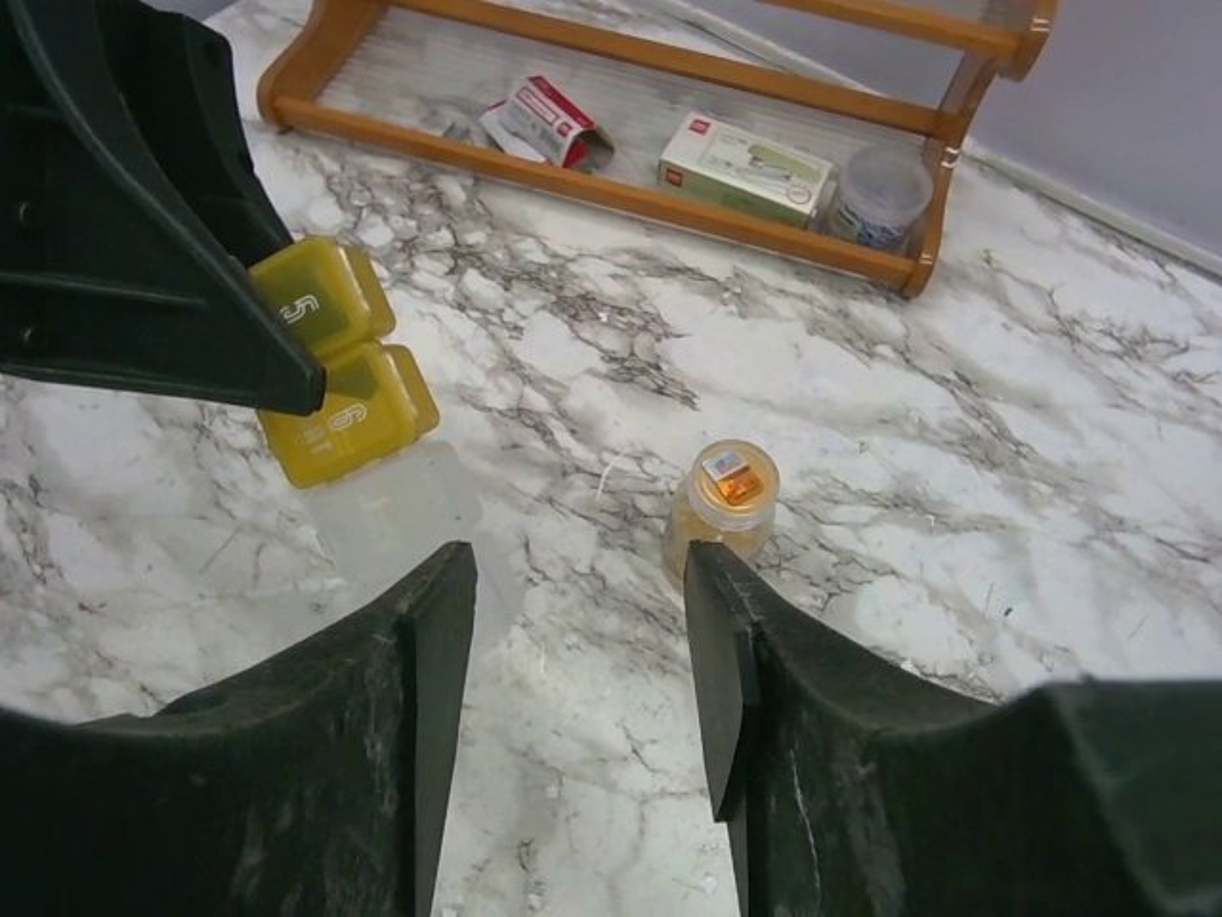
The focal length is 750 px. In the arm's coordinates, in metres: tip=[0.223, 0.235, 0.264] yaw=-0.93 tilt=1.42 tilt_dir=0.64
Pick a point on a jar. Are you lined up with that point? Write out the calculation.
Jar: at (728, 495)
Where the gripper would land if lowered vertically: (576, 765)
Error right in the picture ≈ 0.065 m
Error up in the picture ≈ 0.095 m
Picture right, in the arm's axes = (cos(yaw), sin(yaw)) = (cos(-0.93), sin(-0.93)) = (0.598, -0.802)
Picture up, in the arm's axes = (-sin(yaw), cos(yaw)) = (0.802, 0.598)
Move = error right * picture right + error up * picture up = 0.065 * (0.598, -0.802) + 0.095 * (0.802, 0.598) = (0.115, 0.005) m
Target = tip + move = (0.223, 0.235) + (0.115, 0.005) = (0.338, 0.240) m
Length of the move = sqrt(0.115^2 + 0.005^2) = 0.115 m
Lined up (within 0.02 m)? 0.115 >= 0.02, so no
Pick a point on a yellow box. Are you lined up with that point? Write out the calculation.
Yellow box: at (319, 285)
Where the gripper would land if lowered vertically: (576, 765)
Error right in the picture ≈ -0.067 m
Error up in the picture ≈ 0.076 m
Picture right, in the arm's axes = (cos(yaw), sin(yaw)) = (cos(-0.93), sin(-0.93)) = (0.598, -0.802)
Picture up, in the arm's axes = (-sin(yaw), cos(yaw)) = (0.802, 0.598)
Move = error right * picture right + error up * picture up = -0.067 * (0.598, -0.802) + 0.076 * (0.802, 0.598) = (0.021, 0.099) m
Target = tip + move = (0.223, 0.235) + (0.021, 0.099) = (0.244, 0.334) m
Length of the move = sqrt(0.021^2 + 0.099^2) = 0.101 m
Lined up (within 0.02 m)? 0.101 >= 0.02, so no
